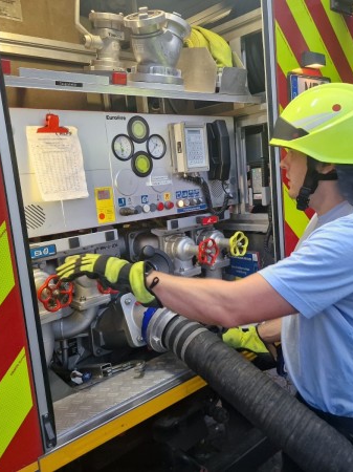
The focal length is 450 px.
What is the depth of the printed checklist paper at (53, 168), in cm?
186.7
